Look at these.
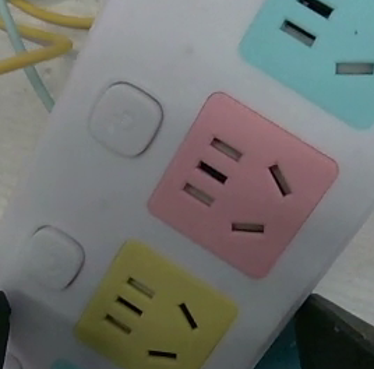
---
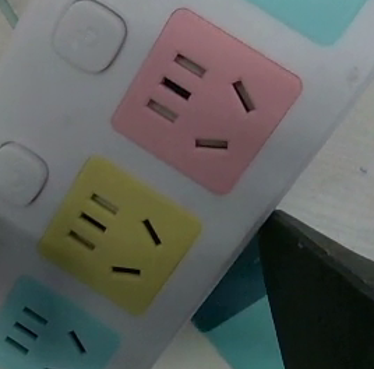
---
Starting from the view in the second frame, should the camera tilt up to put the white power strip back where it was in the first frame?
yes
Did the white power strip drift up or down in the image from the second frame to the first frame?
down
